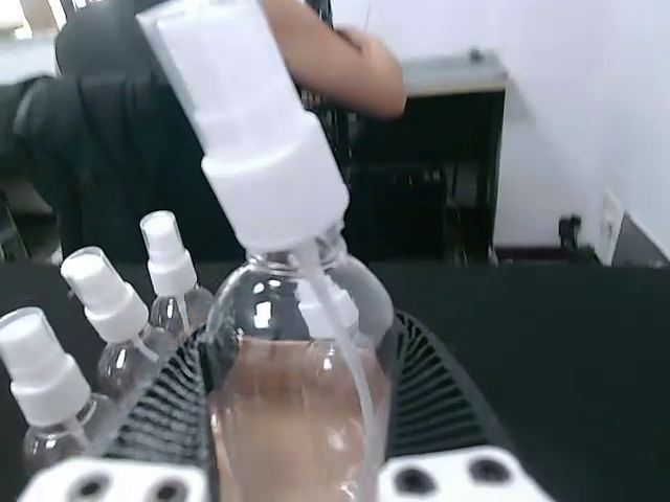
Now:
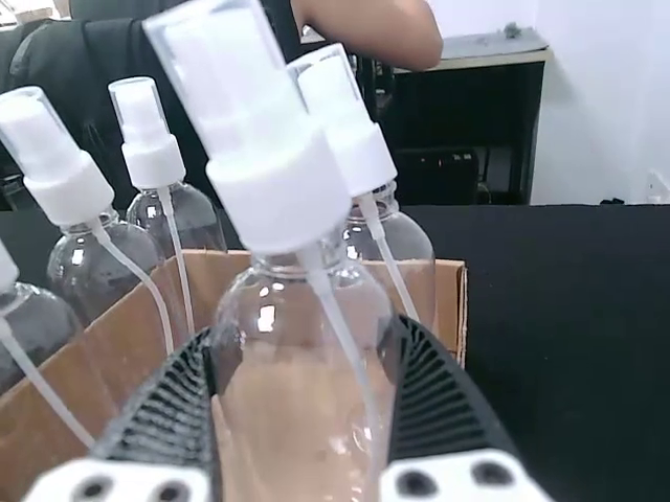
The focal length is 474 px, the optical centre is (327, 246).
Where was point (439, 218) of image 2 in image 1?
[402, 277]
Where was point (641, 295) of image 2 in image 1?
[557, 348]
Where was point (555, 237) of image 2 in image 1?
[495, 294]
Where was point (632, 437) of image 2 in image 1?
[539, 469]
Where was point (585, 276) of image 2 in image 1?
[516, 331]
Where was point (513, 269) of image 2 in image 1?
[460, 324]
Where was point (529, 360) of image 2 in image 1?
hidden
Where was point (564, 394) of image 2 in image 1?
hidden
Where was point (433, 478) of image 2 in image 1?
on the gripper
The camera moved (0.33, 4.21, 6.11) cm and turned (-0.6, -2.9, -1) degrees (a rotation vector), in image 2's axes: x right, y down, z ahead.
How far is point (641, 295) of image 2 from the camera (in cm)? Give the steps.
Match in image 1: (557, 348)
Lens distortion: small
Corrected for the turn = (557, 348) rotated by (0.6, 2.9, 1) degrees = (585, 350)
Disparity in x = 585 − 641 = -56 px
Pixels from centre = 585 − 327 = 258 px
Depth = (focal length × move right − pixels from centre × move ahead) / disparity = (474 × 0.33 − 258 × 6.11) / (-56) = (156.42 − 1576.38) / (-56) = -1419.96 / (-56) = 25.4 cm
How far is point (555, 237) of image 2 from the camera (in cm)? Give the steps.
Match in image 1: (495, 294)
Lens distortion: small
Corrected for the turn = (495, 294) rotated by (0.6, 2.9, 1) degrees = (521, 293)
Disparity in y = 293 − 237 = 56 px
Pixels from centre = 293 − 246 = 47 px
Depth = (focal length × move down − pixels from centre × move ahead) / disparity = (474 × 4.21 − 47 × 6.11) / 56 = (1995.54 − 287.17) / 56 = 1708.37 / 56 = 30.5 cm
